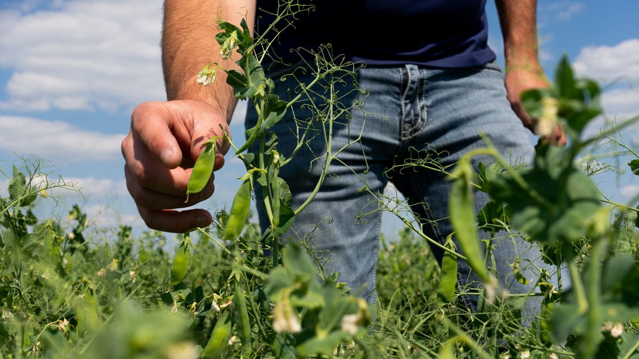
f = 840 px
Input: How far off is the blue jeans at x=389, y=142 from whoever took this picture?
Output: 1.41 metres
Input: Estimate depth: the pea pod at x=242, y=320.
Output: 0.67 metres
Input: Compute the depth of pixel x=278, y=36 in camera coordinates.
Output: 1.31 metres
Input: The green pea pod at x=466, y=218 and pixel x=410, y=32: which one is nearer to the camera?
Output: the green pea pod at x=466, y=218
